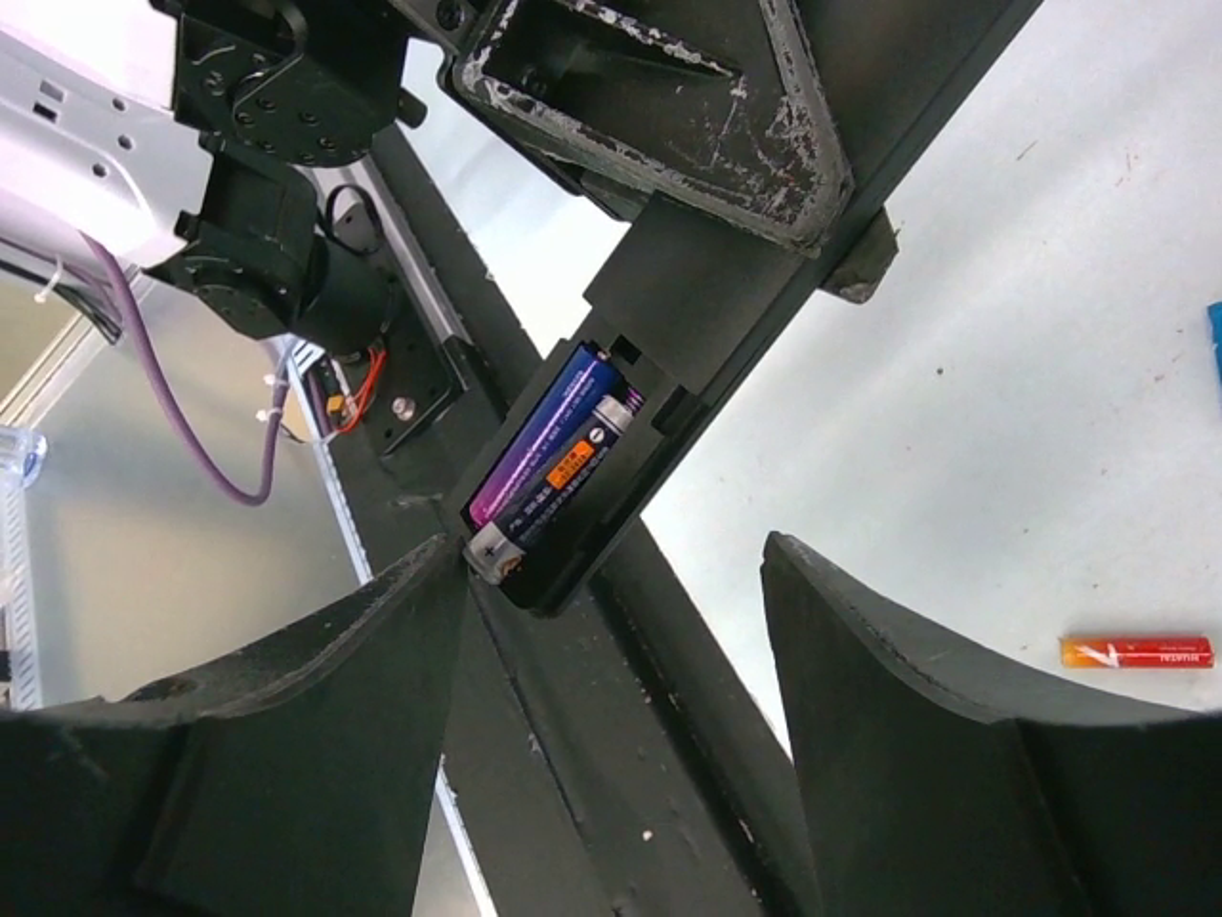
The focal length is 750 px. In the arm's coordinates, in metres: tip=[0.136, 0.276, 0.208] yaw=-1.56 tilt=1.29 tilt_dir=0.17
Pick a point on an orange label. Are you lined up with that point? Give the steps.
Orange label: pixel (583, 449)
Where the gripper would land if lowered straight down: (613, 547)
Gap right in the picture: about 0.001 m
Gap up in the picture: about 0.016 m
Picture right, in the arm's axes = (cos(yaw), sin(yaw)) = (cos(-1.56), sin(-1.56)) = (0.011, -1.000)
Picture up, in the arm's axes = (-sin(yaw), cos(yaw)) = (1.000, 0.011)
Move = gap right * picture right + gap up * picture up = 0.001 * (0.011, -1.000) + 0.016 * (1.000, 0.011) = (0.016, -0.001) m
New position = tip + move = (0.136, 0.276) + (0.016, -0.001) = (0.152, 0.275) m
Distance to move = sqrt(0.016^2 + (-0.001)^2) = 0.016 m
Lined up (within 0.02 m)? 0.016 < 0.02, so yes
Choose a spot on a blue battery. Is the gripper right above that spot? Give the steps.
Blue battery: pixel (499, 549)
Where the gripper would land if lowered straight down: (613, 547)
Gap right in the picture: about -0.019 m
Gap up in the picture: about -0.001 m
Picture right, in the arm's axes = (cos(yaw), sin(yaw)) = (cos(-1.56), sin(-1.56)) = (0.011, -1.000)
Picture up, in the arm's axes = (-sin(yaw), cos(yaw)) = (1.000, 0.011)
Move = gap right * picture right + gap up * picture up = -0.019 * (0.011, -1.000) + (-0.001) * (1.000, 0.011) = (-0.001, 0.019) m
New position = tip + move = (0.136, 0.276) + (-0.001, 0.019) = (0.135, 0.295) m
Distance to move = sqrt((-0.001)^2 + 0.019^2) = 0.019 m
Lined up (within 0.02 m)? 0.019 < 0.02, so yes
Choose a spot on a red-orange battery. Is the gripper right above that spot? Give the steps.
Red-orange battery: pixel (1079, 650)
Where the gripper would land if lowered straight down: (613, 547)
Gap right in the picture: about 0.082 m
Gap up in the picture: about -0.008 m
Picture right, in the arm's axes = (cos(yaw), sin(yaw)) = (cos(-1.56), sin(-1.56)) = (0.011, -1.000)
Picture up, in the arm's axes = (-sin(yaw), cos(yaw)) = (1.000, 0.011)
Move = gap right * picture right + gap up * picture up = 0.082 * (0.011, -1.000) + (-0.008) * (1.000, 0.011) = (-0.007, -0.082) m
New position = tip + move = (0.136, 0.276) + (-0.007, -0.082) = (0.129, 0.194) m
Distance to move = sqrt((-0.007)^2 + (-0.082)^2) = 0.082 m
Lined up (within 0.02 m)? 0.082 >= 0.02, so no
